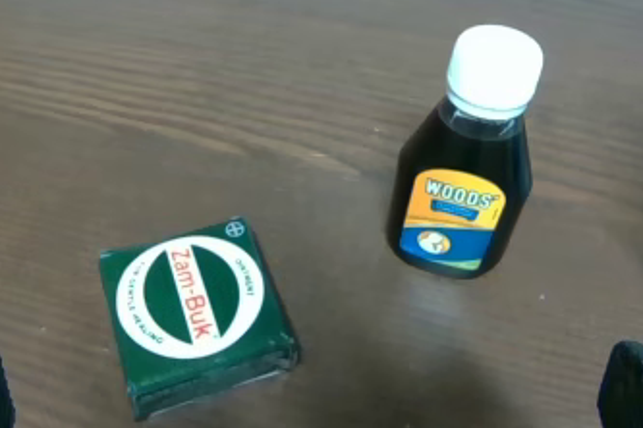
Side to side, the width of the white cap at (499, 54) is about 3.0 centimetres.
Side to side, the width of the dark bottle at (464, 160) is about 4.7 centimetres.
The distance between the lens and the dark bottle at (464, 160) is 23.6 centimetres.
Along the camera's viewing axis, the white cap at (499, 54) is 21.5 centimetres out.
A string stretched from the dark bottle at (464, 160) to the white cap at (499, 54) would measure 4.3 centimetres.
